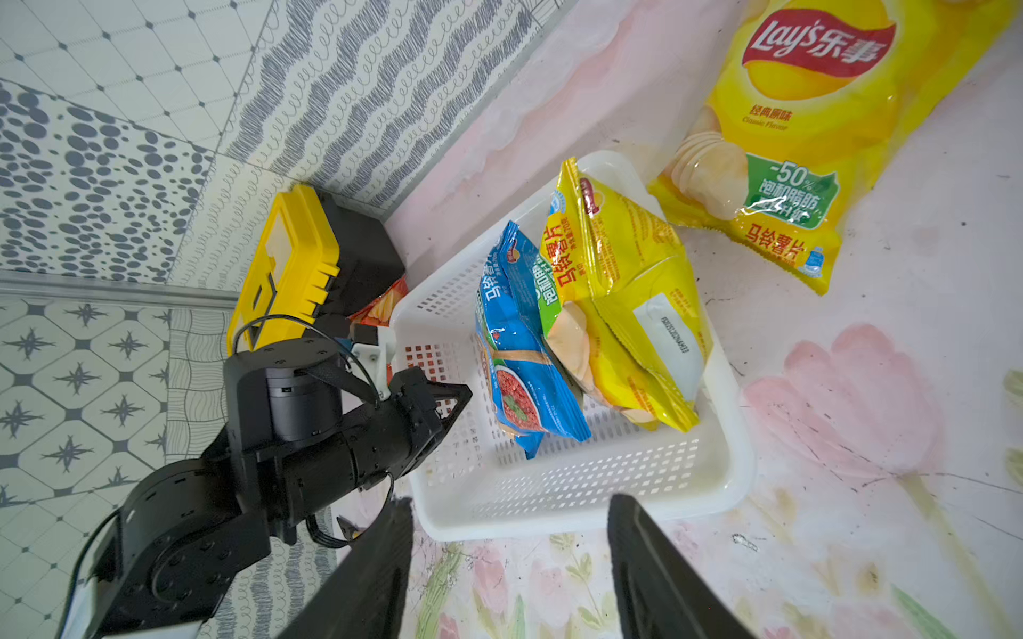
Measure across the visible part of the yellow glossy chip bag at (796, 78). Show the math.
Real span ≈ 13.4 cm
Edges: (734, 36), (898, 147)
Span in pixels = sqrt((898 - 734)^2 + (147 - 36)^2) = 198 px
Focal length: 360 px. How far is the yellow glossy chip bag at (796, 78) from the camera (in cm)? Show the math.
Distance from the camera = focal length * real span / span in pixels = 360 * 13.4 / 198 = 24.4 cm
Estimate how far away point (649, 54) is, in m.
0.384
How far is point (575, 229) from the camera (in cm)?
21.4
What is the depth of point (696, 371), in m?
0.178
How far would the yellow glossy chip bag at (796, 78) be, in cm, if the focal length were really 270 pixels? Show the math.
Distance from the camera = focal length * real span / span in pixels = 270 * 13.4 / 198 = 18.3 cm
